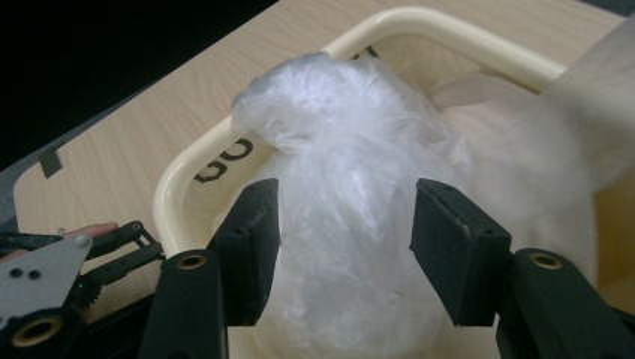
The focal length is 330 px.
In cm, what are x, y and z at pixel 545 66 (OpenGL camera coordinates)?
(8.9, 4.4, -12.5)

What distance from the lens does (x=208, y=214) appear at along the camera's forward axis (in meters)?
0.166

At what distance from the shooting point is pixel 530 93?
132 mm

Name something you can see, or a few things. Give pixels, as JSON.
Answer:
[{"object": "bag", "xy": [352, 186]}]

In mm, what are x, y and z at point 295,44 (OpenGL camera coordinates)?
(-25, 162, -390)

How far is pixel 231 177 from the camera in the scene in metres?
0.169

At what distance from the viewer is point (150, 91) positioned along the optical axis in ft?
1.359

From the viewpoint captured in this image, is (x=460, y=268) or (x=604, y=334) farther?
(x=460, y=268)

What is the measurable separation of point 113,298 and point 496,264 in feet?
1.043

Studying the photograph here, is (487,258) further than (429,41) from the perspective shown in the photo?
No

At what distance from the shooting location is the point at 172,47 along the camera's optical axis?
1.083 metres

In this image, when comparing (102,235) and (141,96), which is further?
(141,96)

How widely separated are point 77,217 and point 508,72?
400 millimetres

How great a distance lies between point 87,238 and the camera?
17.6 centimetres

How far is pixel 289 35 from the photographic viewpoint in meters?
0.400

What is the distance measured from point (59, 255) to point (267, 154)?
0.119m

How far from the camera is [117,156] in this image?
0.371 meters

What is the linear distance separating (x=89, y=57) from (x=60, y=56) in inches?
2.69
